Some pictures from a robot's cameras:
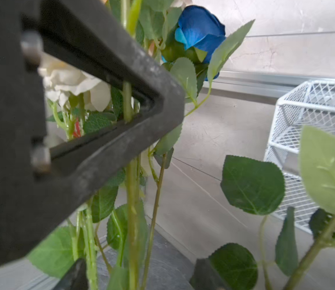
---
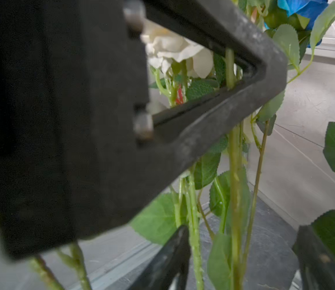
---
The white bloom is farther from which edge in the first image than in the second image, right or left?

right

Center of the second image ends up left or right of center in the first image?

left

